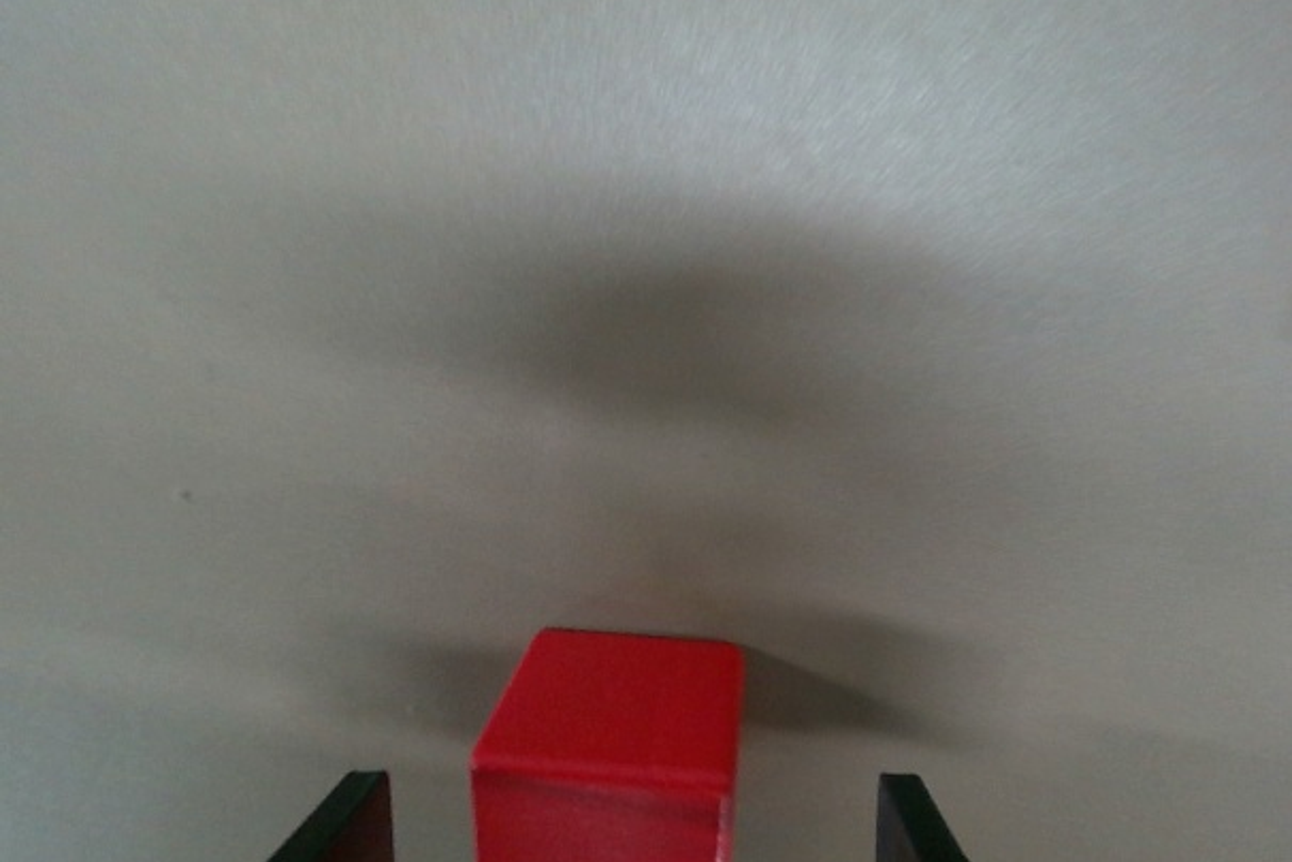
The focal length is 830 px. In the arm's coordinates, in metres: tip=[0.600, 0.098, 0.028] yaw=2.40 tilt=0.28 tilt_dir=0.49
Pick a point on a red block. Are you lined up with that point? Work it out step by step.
Red block: pixel (608, 826)
Spot straight below the gripper: (637, 793)
Error right in the image ≈ -0.004 m
Error up in the image ≈ -0.001 m
Image right, in the arm's axes = (cos(yaw), sin(yaw)) = (cos(2.40), sin(2.40)) = (-0.737, 0.675)
Image up, in the arm's axes = (-sin(yaw), cos(yaw)) = (-0.675, -0.737)
Move = error right × image right + error up × image up = -0.004 × (-0.737, 0.675) + (-0.001) × (-0.675, -0.737) = (0.004, -0.002) m
New position = tip + move = (0.600, 0.098) + (0.004, -0.002) = (0.604, 0.096) m
Length of the move = √(0.004² + (-0.002)²) = 0.004 m
Lined up (within 0.02 m)? 0.004 < 0.02, so yes
